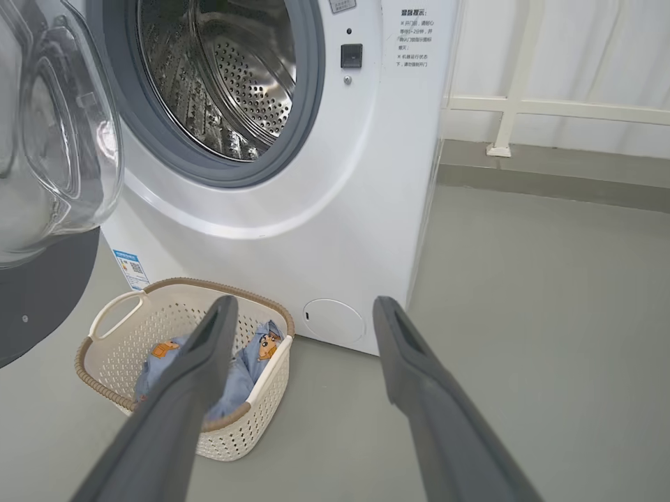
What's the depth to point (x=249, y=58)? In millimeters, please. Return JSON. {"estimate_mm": 684}
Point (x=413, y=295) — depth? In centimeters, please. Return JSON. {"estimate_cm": 71.2}
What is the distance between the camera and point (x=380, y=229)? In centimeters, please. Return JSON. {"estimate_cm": 42.8}
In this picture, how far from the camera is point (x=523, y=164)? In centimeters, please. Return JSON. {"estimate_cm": 108.7}
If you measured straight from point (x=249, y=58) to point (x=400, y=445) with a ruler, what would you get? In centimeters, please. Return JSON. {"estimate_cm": 73.5}
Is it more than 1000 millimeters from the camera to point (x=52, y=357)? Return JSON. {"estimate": false}
